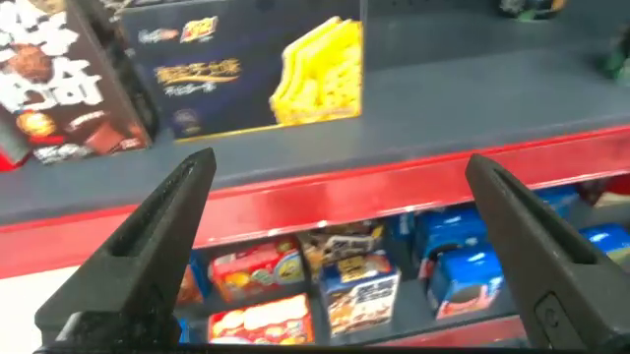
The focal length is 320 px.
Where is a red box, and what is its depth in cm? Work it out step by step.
Pixel: (248, 271)
Opposite edges: (214, 282), (299, 257)
Apparent size = √((299 - 214)² + (282 - 257)²) = 89 px
Actual size ≈ 15.9 cm
Distance from the camera = focal length · actual size / apparent size = 320 · 15.9 / 89 = 57.2 cm
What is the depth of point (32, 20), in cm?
20.5
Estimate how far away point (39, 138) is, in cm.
25.9
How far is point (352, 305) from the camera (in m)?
0.512
